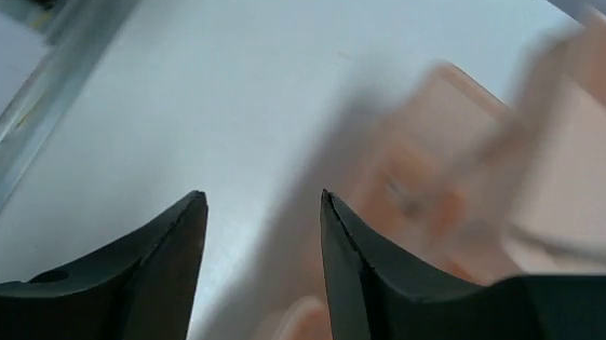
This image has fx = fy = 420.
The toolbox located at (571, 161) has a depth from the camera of 258 millimetres.
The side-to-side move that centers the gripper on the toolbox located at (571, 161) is 185 millimetres right.
